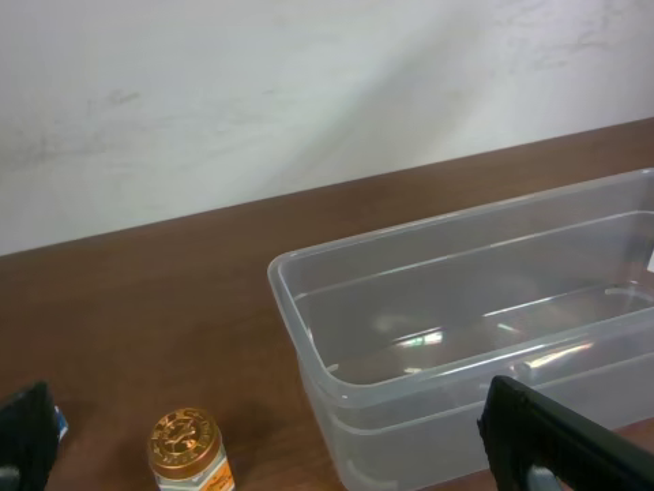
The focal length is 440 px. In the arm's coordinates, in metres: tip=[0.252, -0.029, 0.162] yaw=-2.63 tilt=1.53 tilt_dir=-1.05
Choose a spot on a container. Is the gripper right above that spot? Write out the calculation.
Container: at (512, 288)
Spot straight below the gripper: below the image
Gap right in the image ≈ 0.175 m
Gap up in the image ≈ 0.225 m
Image right, in the arm's axes = (cos(yaw), sin(yaw)) = (cos(-2.63), sin(-2.63)) = (-0.872, -0.490)
Image up, in the arm's axes = (-sin(yaw), cos(yaw)) = (0.490, -0.872)
Move = gap right × image right + gap up × image up = 0.175 × (-0.872, -0.490) + 0.225 × (0.490, -0.872) = (-0.042, -0.282) m
New position = tip + move = (0.252, -0.029) + (-0.042, -0.282) = (0.210, -0.311) m
Distance to move = √((-0.042)² + (-0.282)²) = 0.285 m
Lined up (within 0.02 m)? 0.285 ≥ 0.02, so no
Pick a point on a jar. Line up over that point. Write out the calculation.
Jar: at (188, 464)
Spot straight below the gripper: below the image
Gap right in the image ≈ -0.060 m
Gap up in the image ≈ 0.077 m
Image right, in the arm's axes = (cos(yaw), sin(yaw)) = (cos(-2.63), sin(-2.63)) = (-0.872, -0.490)
Image up, in the arm's axes = (-sin(yaw), cos(yaw)) = (0.490, -0.872)
Move = gap right × image right + gap up × image up = -0.060 × (-0.872, -0.490) + 0.077 × (0.490, -0.872) = (0.090, -0.038) m
New position = tip + move = (0.252, -0.029) + (0.090, -0.038) = (0.342, -0.067) m
Distance to move = √(0.090² + (-0.038)²) = 0.098 m
Lined up before the move (within 0.02 m)? 0.098 ≥ 0.02, so no
